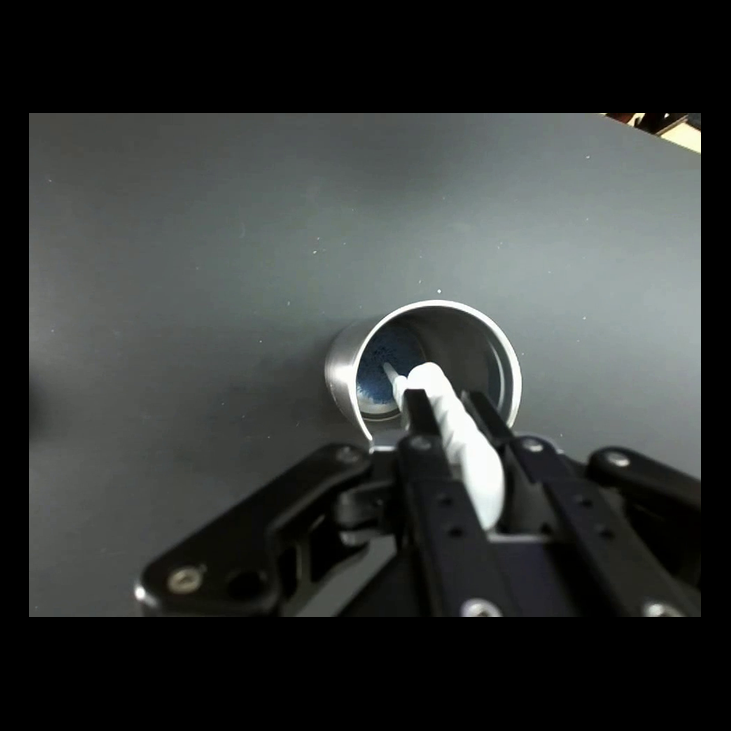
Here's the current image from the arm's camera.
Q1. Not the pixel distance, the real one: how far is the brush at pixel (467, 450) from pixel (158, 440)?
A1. 391 millimeters

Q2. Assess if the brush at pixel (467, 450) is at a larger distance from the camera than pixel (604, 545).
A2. yes

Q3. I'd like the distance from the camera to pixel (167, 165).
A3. 452 millimeters

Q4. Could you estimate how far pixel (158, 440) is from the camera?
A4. 461 millimeters

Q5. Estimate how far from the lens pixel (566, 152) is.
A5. 492 millimeters

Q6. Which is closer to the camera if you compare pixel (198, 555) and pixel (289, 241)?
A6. pixel (198, 555)

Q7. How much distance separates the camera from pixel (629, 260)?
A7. 503 millimeters

